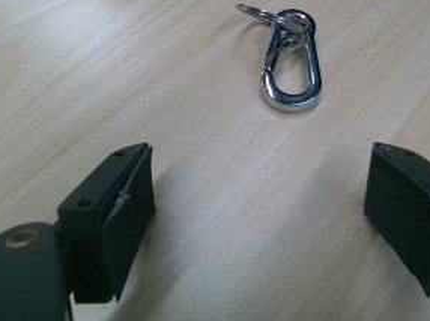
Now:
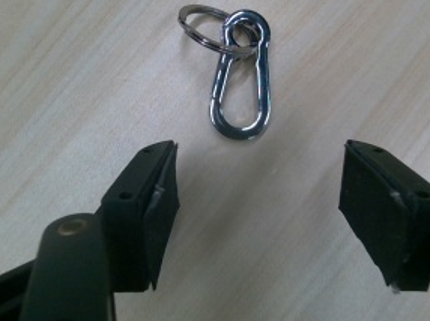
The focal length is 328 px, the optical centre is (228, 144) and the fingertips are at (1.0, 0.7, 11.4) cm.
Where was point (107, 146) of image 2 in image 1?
[149, 120]
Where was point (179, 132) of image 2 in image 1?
[231, 103]
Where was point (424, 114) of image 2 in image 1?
out of view
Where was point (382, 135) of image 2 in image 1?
out of view
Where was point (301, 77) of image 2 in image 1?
[347, 66]
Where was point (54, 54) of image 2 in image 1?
[124, 47]
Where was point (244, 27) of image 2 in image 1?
[292, 25]
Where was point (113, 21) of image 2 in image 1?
[178, 26]
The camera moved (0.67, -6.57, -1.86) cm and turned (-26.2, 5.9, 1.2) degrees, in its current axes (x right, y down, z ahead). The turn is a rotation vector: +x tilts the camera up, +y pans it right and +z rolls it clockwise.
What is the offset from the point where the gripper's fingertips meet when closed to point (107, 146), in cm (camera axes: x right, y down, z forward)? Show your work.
In image 1: (149, 120)
Lens distortion: small
Corrected for the turn = (149, 120) rotated by (26.2, -5.9, -1.2) degrees = (93, -50)
Disparity in y = -50 - 146 = -196 px
Pixels from centre = -50 - 144 = -194 px
Depth = (focal length × move down - pixels from centre × move ahead) / disparity = (328 × (-6.57) - (-194) × (-1.86)) / (-196) = (-2154.96 - 360.84) / (-196) = -2515.8 / (-196) = 12.8 cm
Right of the camera = (x - centre x) × depth / focal length = (107 - 228) × 12.8 / 328 = -4.7 cm
Down from the camera = (y - centre y) × depth / focal length = (146 - 144) × 12.8 / 328 = 0.1 cm
Offset = (right, down, depth) - fingertips = (-4.7, 0.1, 12.8) - (1.0, 0.7, 11.4) = (-5.7, -0.6, 1.4) cm
Would closing now pinch that exact spot? no
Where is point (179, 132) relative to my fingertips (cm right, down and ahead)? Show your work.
In image 1: (231, 103)
Lens distortion: small
Corrected for the turn = (231, 103) rotated by (26.2, -5.9, -1.2) degrees = (191, -72)
Disparity in y = -72 - 132 = -204 px
Pixels from centre = -72 - 144 = -216 px
Depth = (focal length × move down - pixels from centre × move ahead) / disparity = (328 × (-6.57) - (-216) × (-1.86)) / (-204) = (-2154.96 - 401.76) / (-204) = -2556.72 / (-204) = 12.5 cm
Right of the camera = (x - centre x) × depth / focal length = (179 - 228) × 12.5 / 328 = -1.9 cm
Down from the camera = (y - centre y) × depth / focal length = (132 - 144) × 12.5 / 328 = -0.5 cm
Offset = (right, down, depth) - fingertips = (-1.9, -0.5, 12.5) - (1.0, 0.7, 11.4) = (-2.9, -1.2, 1.1) cm
Would closing now pinch that exact spot? maybe
